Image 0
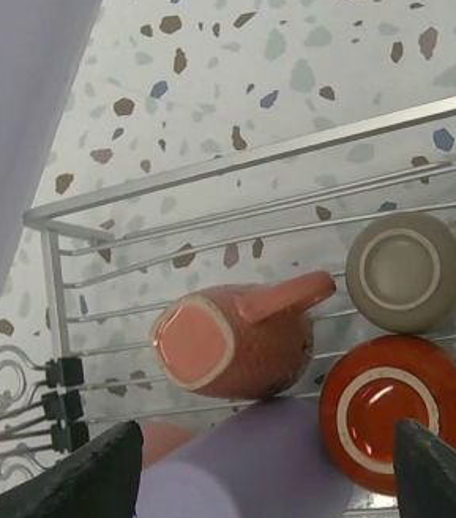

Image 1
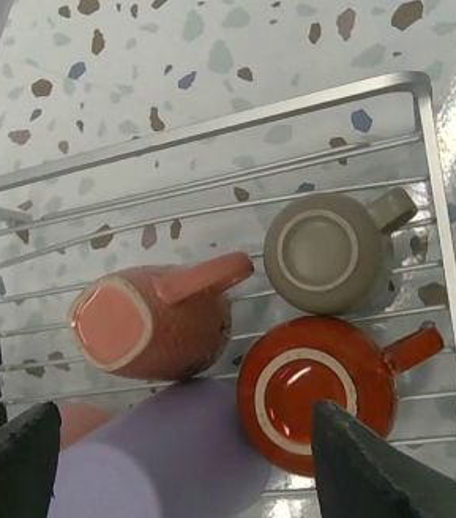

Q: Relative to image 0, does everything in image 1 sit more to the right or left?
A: Left.
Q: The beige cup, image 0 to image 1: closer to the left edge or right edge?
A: Left edge.
